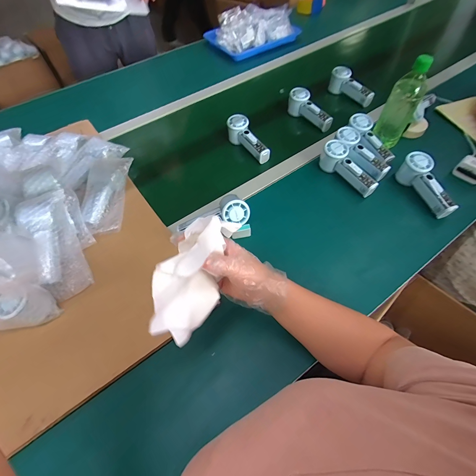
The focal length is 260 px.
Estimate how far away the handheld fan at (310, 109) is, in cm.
73.9
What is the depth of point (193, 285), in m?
0.298
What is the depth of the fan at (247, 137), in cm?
69.2
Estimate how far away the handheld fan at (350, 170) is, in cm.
61.6
